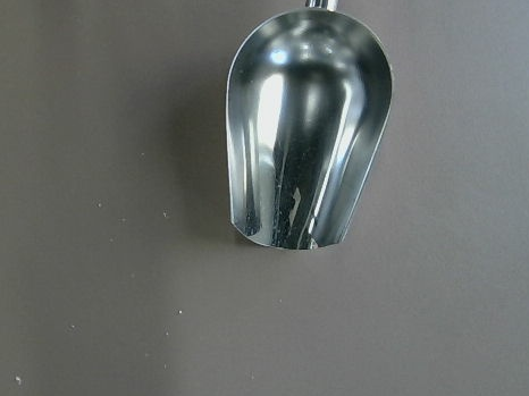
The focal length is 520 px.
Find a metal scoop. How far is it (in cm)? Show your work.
Pixel: (310, 79)
Opposite edges: (231, 69), (389, 69)
Apparent size = 389 - 231 = 158 px
Actual size ~ 9.1 cm
Distance from the camera = focal length * actual size / apparent size = 520 * 9.1 / 158 = 29.9 cm
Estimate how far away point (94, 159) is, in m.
0.345
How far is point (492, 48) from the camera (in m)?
0.342
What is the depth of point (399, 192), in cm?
33.7
